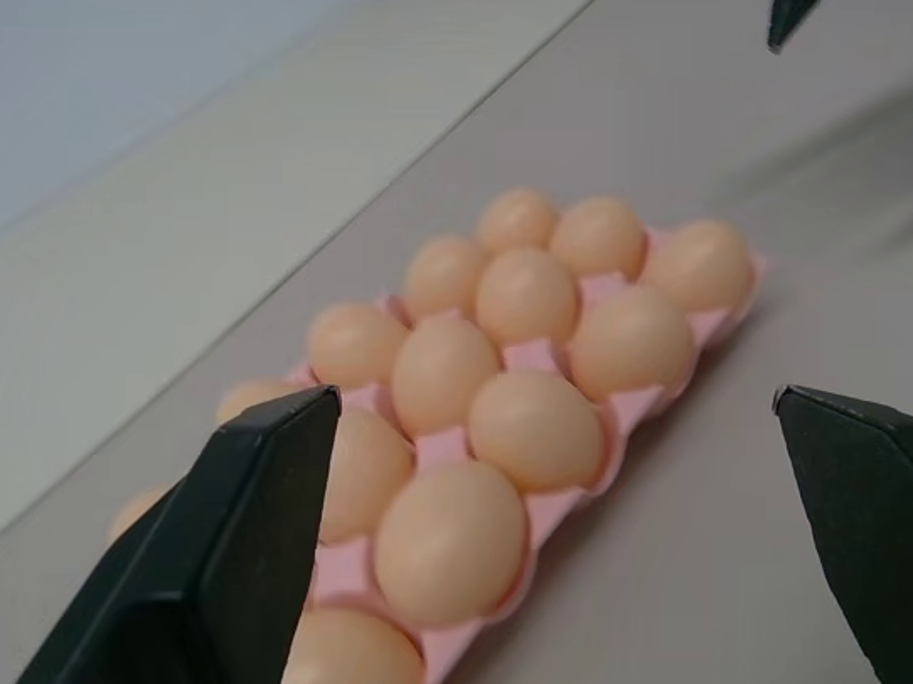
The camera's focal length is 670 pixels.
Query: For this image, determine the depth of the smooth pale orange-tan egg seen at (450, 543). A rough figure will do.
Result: The smooth pale orange-tan egg seen at (450, 543) has a depth from the camera of 7 inches.
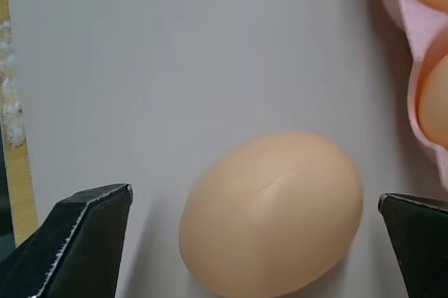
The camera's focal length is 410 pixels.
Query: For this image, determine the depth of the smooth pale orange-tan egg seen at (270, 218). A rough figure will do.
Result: The smooth pale orange-tan egg seen at (270, 218) has a depth from the camera of 4 inches.
